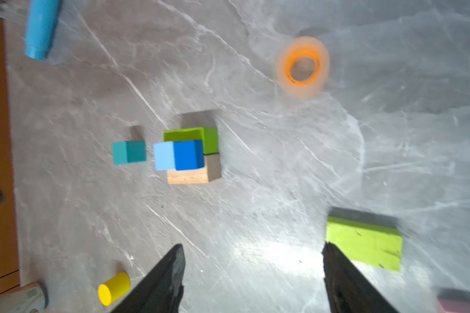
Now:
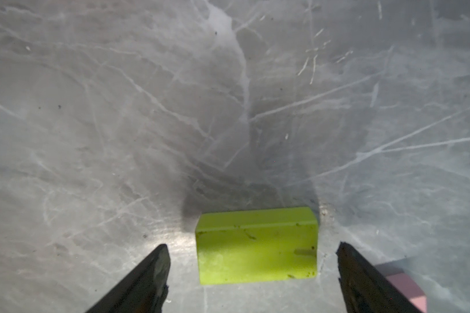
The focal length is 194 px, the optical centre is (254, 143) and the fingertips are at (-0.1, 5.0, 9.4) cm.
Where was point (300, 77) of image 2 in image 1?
[396, 152]
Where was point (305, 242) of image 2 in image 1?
[392, 247]
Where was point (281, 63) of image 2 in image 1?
[384, 143]
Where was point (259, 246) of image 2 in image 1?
[362, 240]
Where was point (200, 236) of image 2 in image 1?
[329, 225]
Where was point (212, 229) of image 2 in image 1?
[336, 223]
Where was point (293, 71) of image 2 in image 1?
[392, 148]
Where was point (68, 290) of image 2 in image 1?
[252, 237]
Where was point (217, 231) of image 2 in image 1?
[338, 225]
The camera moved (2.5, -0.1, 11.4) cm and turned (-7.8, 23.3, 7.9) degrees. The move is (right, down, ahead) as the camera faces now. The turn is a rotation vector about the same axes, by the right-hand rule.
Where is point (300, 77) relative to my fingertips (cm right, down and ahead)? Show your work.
Match in image 1: (396, 152)
Lens distortion: small, but non-square pixels can throw off triangulation
Depth by eye ~ 9.7 cm
Right of the camera ~ 2.3 cm
Down from the camera ~ -3.1 cm
Offset = (right, down, depth) - fingertips = (2.3, -3.1, 9.7) - (-0.1, 5.0, 9.4) = (2.4, -8.1, 0.3) cm
If I closed now, would that point be between the fingertips? no
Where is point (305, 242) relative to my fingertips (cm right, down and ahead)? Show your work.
Match in image 1: (392, 247)
Lens distortion: small, but non-square pixels can throw off triangulation
Depth by eye ~ 9.7 cm
Right of the camera ~ 2.6 cm
Down from the camera ~ 4.6 cm
Offset = (right, down, depth) - fingertips = (2.6, 4.6, 9.7) - (-0.1, 5.0, 9.4) = (2.7, -0.4, 0.3) cm
If I closed now, would that point be between the fingertips? maybe
